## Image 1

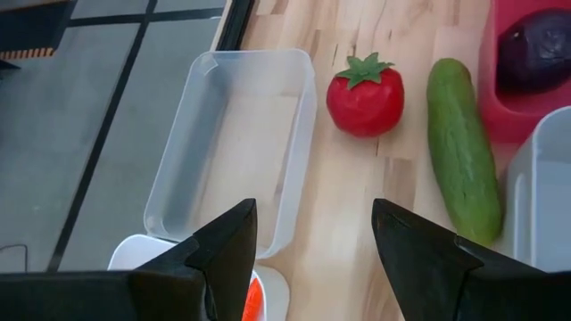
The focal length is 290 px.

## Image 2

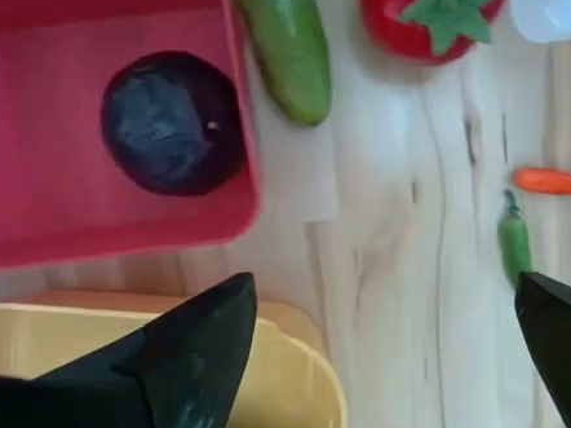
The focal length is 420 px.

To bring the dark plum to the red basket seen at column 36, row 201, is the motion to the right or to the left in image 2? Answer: Left.
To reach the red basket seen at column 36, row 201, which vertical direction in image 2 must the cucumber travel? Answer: Down.
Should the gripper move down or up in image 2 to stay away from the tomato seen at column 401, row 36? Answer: Down.
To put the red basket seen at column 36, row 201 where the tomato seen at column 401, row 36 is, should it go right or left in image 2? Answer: Right.
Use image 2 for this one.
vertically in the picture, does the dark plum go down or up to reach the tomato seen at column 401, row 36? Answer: Up.
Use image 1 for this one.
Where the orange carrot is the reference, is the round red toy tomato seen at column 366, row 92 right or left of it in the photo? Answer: Right.
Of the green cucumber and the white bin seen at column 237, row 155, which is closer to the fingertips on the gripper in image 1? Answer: The green cucumber.
